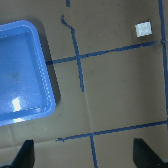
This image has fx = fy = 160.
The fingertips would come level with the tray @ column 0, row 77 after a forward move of 32 centimetres.
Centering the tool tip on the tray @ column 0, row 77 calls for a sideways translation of 22 centimetres to the left.
